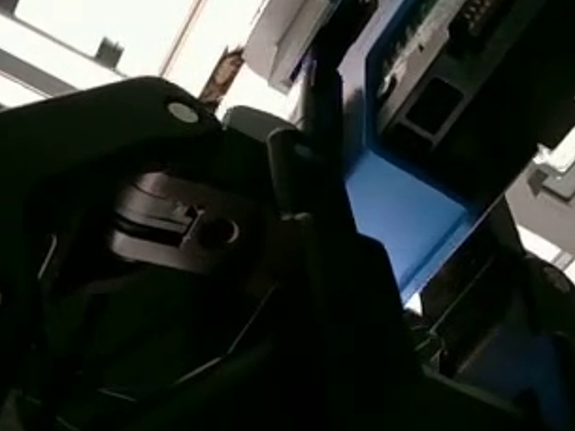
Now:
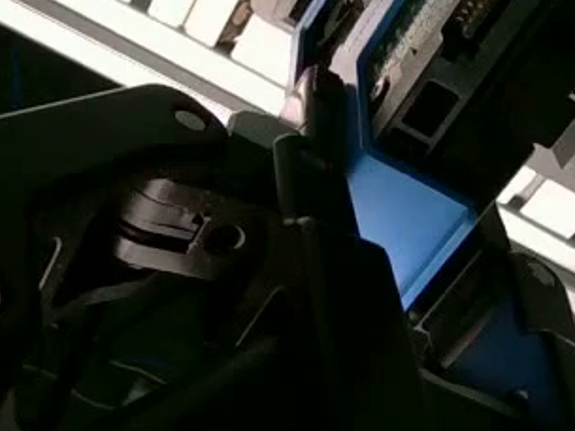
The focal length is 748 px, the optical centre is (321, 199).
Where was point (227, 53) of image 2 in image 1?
hidden
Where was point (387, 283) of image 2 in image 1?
on the gripper
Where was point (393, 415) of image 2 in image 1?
on the gripper
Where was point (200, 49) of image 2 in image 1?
hidden
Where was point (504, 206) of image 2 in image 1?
hidden
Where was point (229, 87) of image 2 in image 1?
hidden
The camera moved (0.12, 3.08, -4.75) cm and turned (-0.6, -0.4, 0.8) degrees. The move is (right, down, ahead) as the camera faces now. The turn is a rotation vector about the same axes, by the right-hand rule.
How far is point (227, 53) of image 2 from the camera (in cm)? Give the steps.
In image 1: hidden, so can't triangulate
Estimated depth ~ 33.3 cm
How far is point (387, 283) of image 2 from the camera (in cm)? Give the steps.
In image 1: it moves with the camera, so can't triangulate
Estimated depth ~ 9.3 cm
